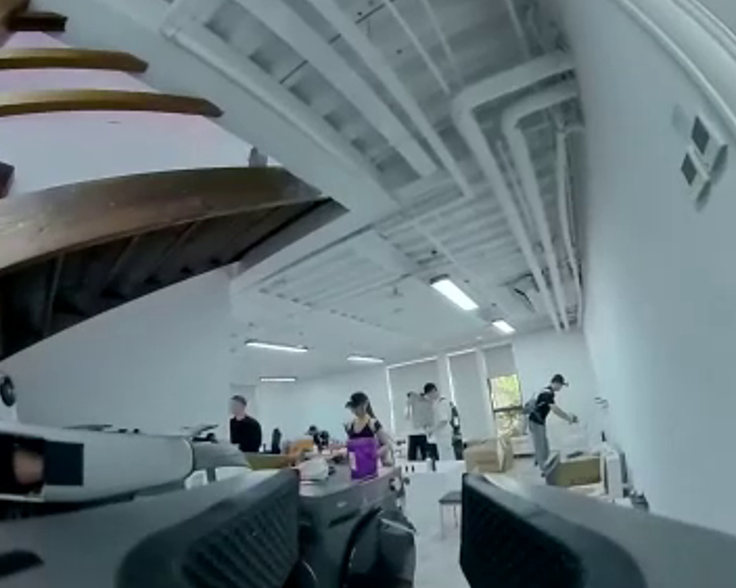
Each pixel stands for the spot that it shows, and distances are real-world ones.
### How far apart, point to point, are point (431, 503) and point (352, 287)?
8.0 feet

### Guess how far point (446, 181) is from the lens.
6.0 feet

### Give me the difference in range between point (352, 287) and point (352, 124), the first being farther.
5.9 feet

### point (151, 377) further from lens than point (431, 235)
no

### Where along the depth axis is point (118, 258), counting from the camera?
3.5 feet

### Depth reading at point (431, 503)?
9.2 feet

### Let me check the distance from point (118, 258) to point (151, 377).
3.5 feet

